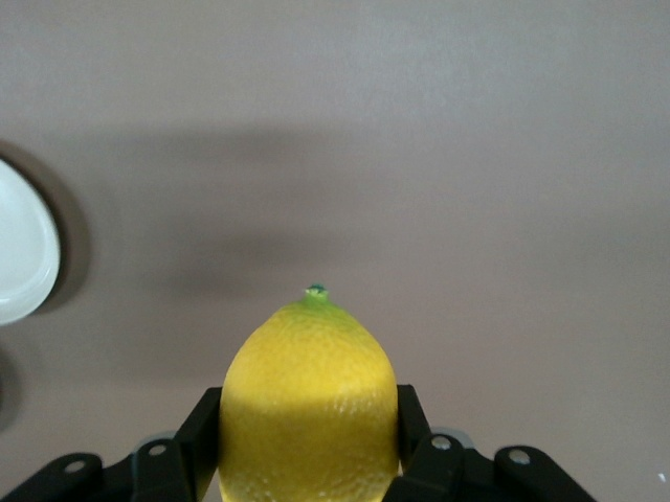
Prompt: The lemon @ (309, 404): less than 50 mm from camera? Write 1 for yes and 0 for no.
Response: 0

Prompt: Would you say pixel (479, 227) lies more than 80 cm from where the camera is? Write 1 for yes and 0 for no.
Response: 0

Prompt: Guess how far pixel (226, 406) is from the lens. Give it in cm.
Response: 12.8

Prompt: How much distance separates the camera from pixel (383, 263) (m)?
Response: 0.437

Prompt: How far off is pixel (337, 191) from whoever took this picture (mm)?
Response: 410

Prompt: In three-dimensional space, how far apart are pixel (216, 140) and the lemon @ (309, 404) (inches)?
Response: 13.2

